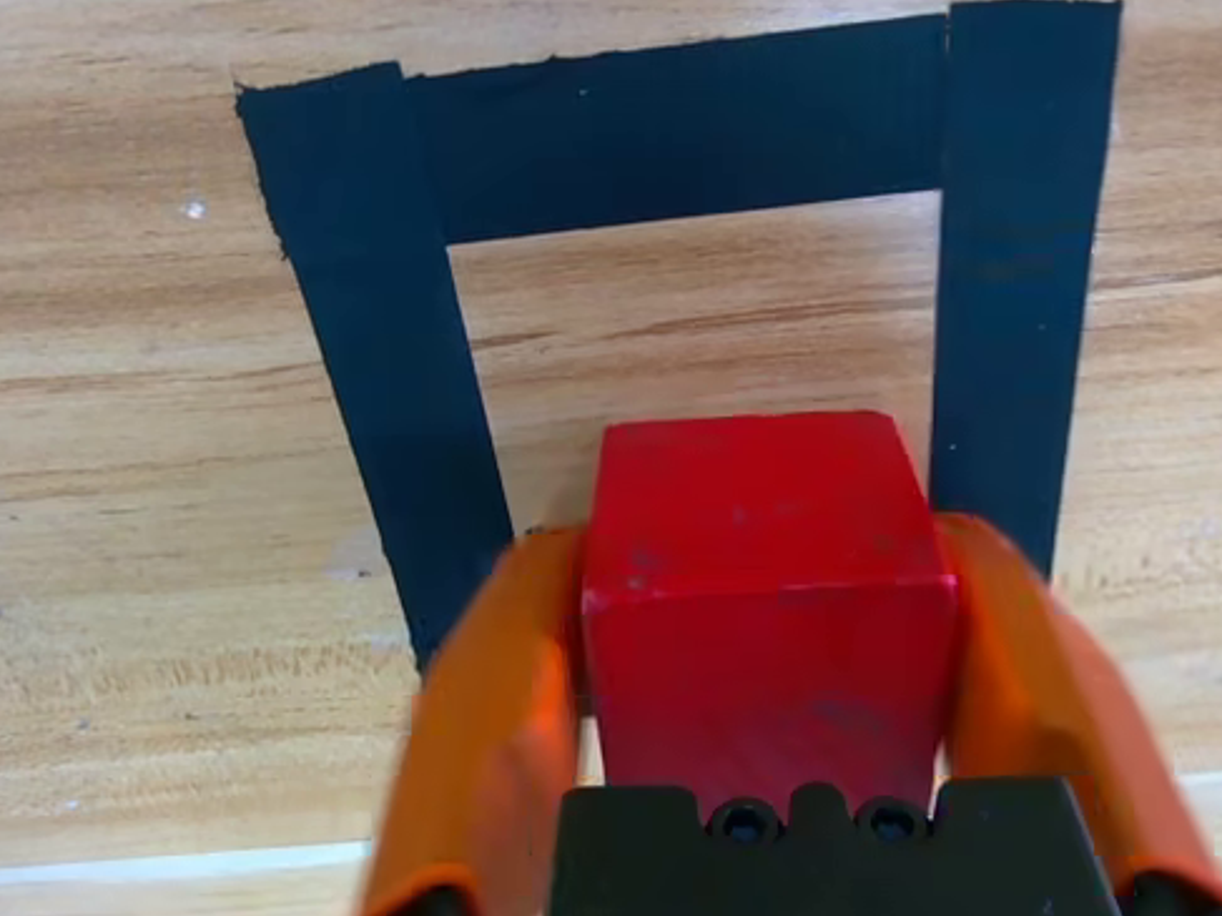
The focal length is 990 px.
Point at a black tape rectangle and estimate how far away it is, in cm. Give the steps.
Pixel: (806, 116)
Edge pixels: (426, 160), (942, 100)
Apparent size = √((942 − 426)² + (160 − 100)²) = 519 px
Real size ≈ 6.2 cm
Depth = focal length × real size / apparent size = 990 × 6.2 / 519 = 11.8 cm
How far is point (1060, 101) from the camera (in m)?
0.12
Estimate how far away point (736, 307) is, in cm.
12.9
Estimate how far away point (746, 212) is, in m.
0.12
